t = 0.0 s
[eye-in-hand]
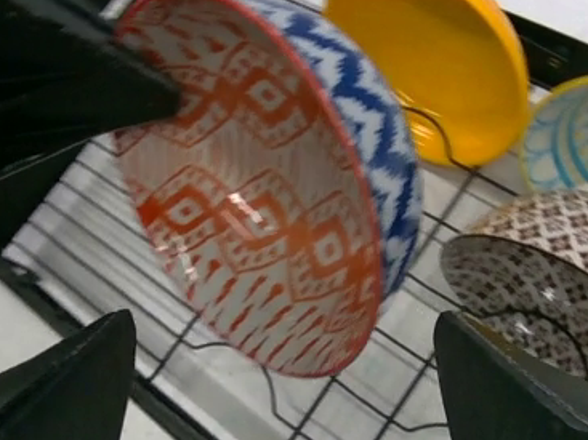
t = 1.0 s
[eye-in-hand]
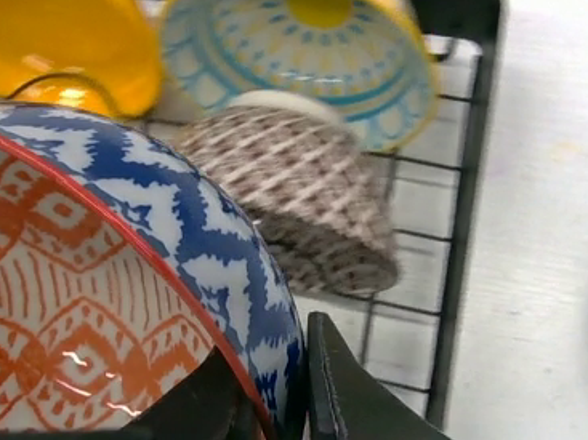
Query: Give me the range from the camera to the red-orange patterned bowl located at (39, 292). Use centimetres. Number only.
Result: 16.3
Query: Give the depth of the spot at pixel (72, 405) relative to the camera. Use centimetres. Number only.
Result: 16.5
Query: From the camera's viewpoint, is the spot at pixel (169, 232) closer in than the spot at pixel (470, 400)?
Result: yes
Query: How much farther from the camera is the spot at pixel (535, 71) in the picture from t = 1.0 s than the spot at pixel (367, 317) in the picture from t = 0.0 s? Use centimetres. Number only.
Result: 16.5
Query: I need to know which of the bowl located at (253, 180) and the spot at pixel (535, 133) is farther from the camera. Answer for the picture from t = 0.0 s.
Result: spot at pixel (535, 133)
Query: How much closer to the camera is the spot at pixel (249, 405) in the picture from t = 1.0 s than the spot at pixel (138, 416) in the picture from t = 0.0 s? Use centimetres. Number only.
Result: 28.9
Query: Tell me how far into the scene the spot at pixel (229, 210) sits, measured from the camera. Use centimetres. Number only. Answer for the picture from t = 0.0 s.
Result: 23.3
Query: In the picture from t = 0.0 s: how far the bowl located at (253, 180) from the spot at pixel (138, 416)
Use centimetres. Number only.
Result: 21.9
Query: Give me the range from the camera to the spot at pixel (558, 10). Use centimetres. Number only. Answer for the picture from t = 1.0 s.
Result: 33.6
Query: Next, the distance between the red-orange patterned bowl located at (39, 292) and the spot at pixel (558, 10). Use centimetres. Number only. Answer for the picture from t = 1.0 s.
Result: 29.9
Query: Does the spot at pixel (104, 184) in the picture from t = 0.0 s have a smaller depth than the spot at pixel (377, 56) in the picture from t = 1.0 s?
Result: no
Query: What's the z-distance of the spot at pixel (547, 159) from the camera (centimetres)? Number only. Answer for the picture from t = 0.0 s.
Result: 33.2
